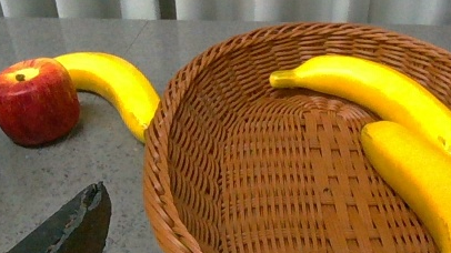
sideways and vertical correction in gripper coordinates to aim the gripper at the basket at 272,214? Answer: Go 1.4cm to the right and 14.6cm down.
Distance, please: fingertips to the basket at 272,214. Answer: I estimate 20.1cm.
